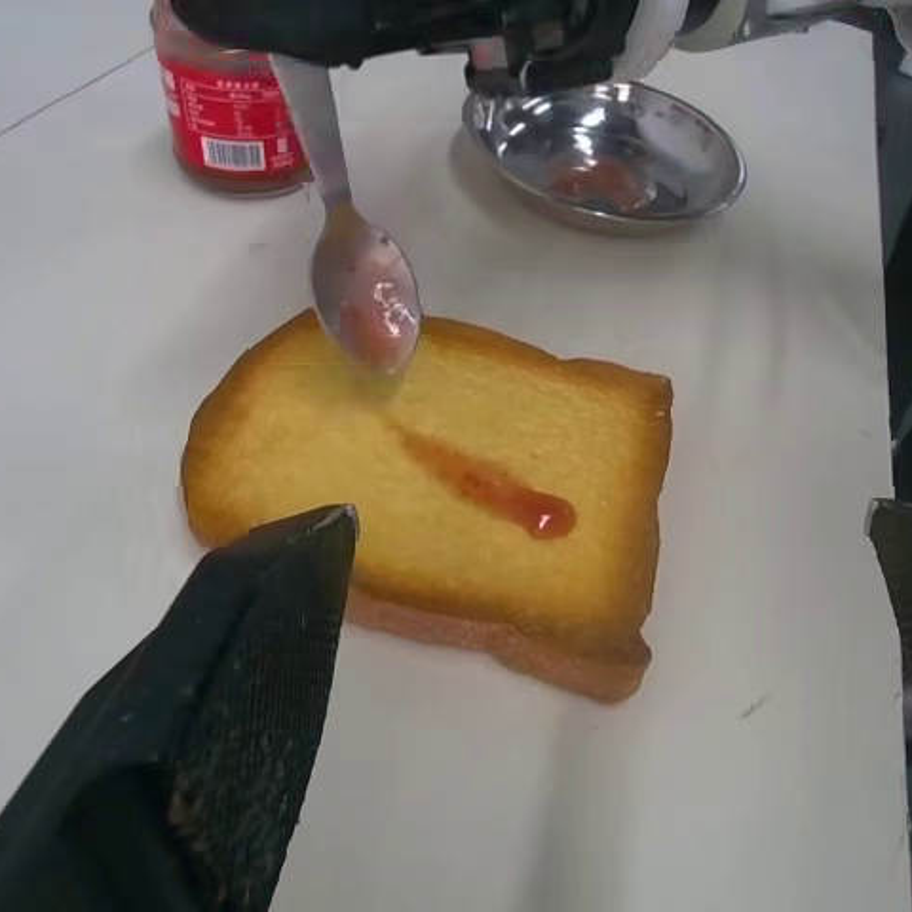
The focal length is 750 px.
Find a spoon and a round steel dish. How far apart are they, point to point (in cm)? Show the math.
Spoon: at (365, 289), depth ~ 19.7 cm
Round steel dish: at (618, 160), depth ~ 38.3 cm
Offset in the image plane ~ 13.7 cm
Depth offset = 38.3 - 19.7 = 18.6 cm
Distance = sqrt(offset in the image plane**2 + depth offset**2) = sqrt(13.7**2 + 18.6**2) = 23.1 cm
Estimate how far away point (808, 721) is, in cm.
20.8
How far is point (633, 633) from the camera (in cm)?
19.1
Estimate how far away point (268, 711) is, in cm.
7.1
